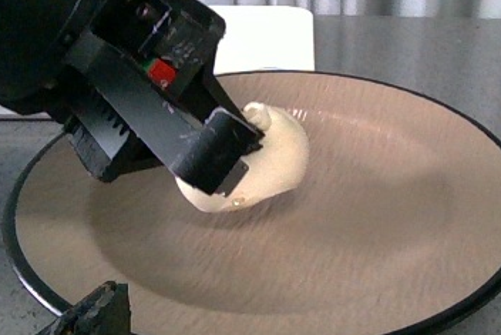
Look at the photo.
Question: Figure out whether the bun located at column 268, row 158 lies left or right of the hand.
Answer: left

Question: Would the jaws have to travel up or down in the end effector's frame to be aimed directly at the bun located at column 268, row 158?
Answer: down

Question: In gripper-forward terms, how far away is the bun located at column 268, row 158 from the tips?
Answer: 12.6 cm

